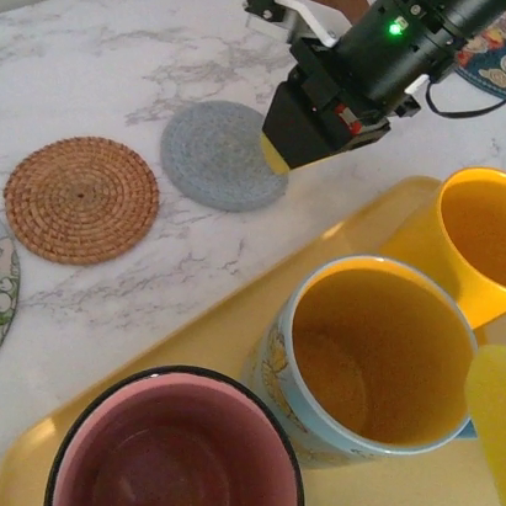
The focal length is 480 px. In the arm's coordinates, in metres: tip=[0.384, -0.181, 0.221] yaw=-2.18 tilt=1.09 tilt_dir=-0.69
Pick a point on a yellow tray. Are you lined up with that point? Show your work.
Yellow tray: pixel (441, 483)
Going straight down, the gripper lands at: (168, 465)
Offset right in the picture ≈ 0.162 m
Offset up in the picture ≈ -0.005 m
Picture right, in the arm's axes = (cos(yaw), sin(yaw)) = (cos(-2.18), sin(-2.18)) = (-0.572, -0.820)
Picture up, in the arm's axes = (-sin(yaw), cos(yaw)) = (0.820, -0.572)
Move = offset right × picture right + offset up × picture up = 0.162 × (-0.572, -0.820) + (-0.005) × (0.820, -0.572) = (-0.097, -0.130) m
Goal = tip + move = (0.384, -0.181) + (-0.097, -0.130) = (0.287, -0.311) m
Length of the move = √((-0.097)² + (-0.130)²) = 0.162 m
Lined up (within 0.02 m)? 0.162 ≥ 0.02, so no
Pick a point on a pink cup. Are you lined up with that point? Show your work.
Pink cup: pixel (176, 442)
Going straight down, the gripper lands at: (168, 465)
Offset right in the picture ≈ 0.003 m
Offset up in the picture ≈ 0.011 m
Picture right, in the arm's axes = (cos(yaw), sin(yaw)) = (cos(-2.18), sin(-2.18)) = (-0.572, -0.820)
Picture up, in the arm's axes = (-sin(yaw), cos(yaw)) = (0.820, -0.572)
Move = offset right × picture right + offset up × picture up = 0.003 × (-0.572, -0.820) + 0.011 × (0.820, -0.572) = (0.007, -0.009) m
Goal = tip + move = (0.384, -0.181) + (0.007, -0.009) = (0.391, -0.190) m
Length of the move = √(0.007² + (-0.009)²) = 0.011 m
Lined up (within 0.02 m)? 0.011 < 0.02, so yes
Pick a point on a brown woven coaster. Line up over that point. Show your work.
Brown woven coaster: pixel (83, 193)
Going straight down, the gripper lands at: (168, 465)
Offset right in the picture ≈ -0.073 m
Offset up in the picture ≈ 0.173 m
Picture right, in the arm's axes = (cos(yaw), sin(yaw)) = (cos(-2.18), sin(-2.18)) = (-0.572, -0.820)
Picture up, in the arm's axes = (-sin(yaw), cos(yaw)) = (0.820, -0.572)
Move = offset right × picture right + offset up × picture up = -0.073 × (-0.572, -0.820) + 0.173 × (0.820, -0.572) = (0.184, -0.039) m
Goal = tip + move = (0.384, -0.181) + (0.184, -0.039) = (0.568, -0.220) m
Length of the move = √(0.184² + (-0.039)²) = 0.188 m
Lined up before moving (within 0.02 m)? 0.188 ≥ 0.02, so no
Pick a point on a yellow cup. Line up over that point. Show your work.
Yellow cup: pixel (494, 243)
Going straight down, the gripper lands at: (168, 465)
Offset right in the picture ≈ 0.196 m
Offset up in the picture ≈ 0.128 m
Picture right, in the arm's axes = (cos(yaw), sin(yaw)) = (cos(-2.18), sin(-2.18)) = (-0.572, -0.820)
Picture up, in the arm's axes = (-sin(yaw), cos(yaw)) = (0.820, -0.572)
Move = offset right × picture right + offset up × picture up = 0.196 × (-0.572, -0.820) + 0.128 × (0.820, -0.572) = (-0.007, -0.234) m
Goal = tip + move = (0.384, -0.181) + (-0.007, -0.234) = (0.377, -0.415) m
Length of the move = √((-0.007)² + (-0.234)²) = 0.234 m
Lined up before moving (within 0.02 m)? 0.234 ≥ 0.02, so no
